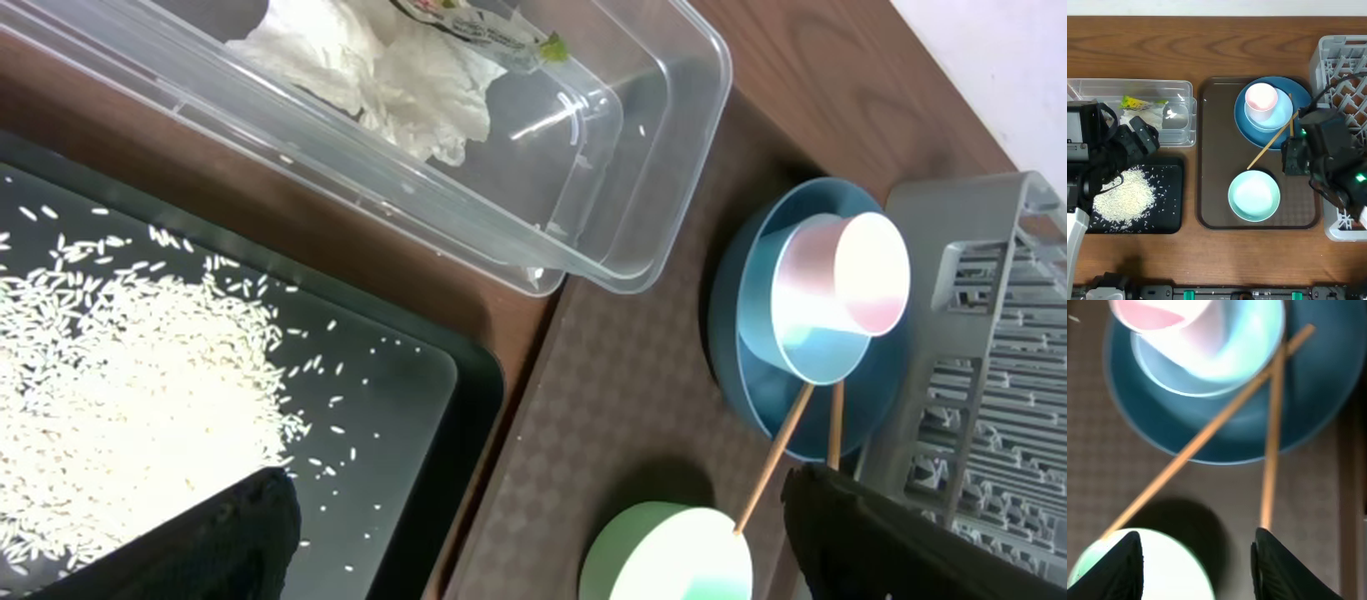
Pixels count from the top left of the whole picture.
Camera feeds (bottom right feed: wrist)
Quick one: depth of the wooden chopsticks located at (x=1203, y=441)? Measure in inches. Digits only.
9.4
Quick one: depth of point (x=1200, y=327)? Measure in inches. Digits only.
8.0
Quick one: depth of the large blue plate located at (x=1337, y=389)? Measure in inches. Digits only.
8.5
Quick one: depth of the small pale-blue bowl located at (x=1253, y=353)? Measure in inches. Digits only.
9.7
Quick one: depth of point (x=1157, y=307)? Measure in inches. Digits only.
7.7
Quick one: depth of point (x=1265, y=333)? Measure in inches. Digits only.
9.5
